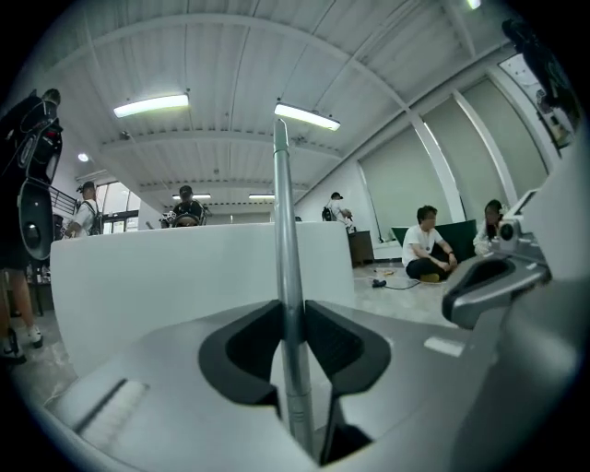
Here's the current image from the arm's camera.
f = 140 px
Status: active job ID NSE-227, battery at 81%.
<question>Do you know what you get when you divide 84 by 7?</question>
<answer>12</answer>
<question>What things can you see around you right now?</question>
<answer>I can see a gripper, a metallic rod, a white surface, several people, ceiling lights, tall window-like panels and a dark green seat or cushion.</answer>
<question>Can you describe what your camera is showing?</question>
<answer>A fisheye view shows your gripper holding a thin upright metallic rod near a white surface, with several people standing or sitting in a bright room behind it.</answer>
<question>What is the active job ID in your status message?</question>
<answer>NSE-227</answer>
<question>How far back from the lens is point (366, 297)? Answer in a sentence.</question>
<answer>Point (366, 297) sits 1.2 meters from the camera.</answer>
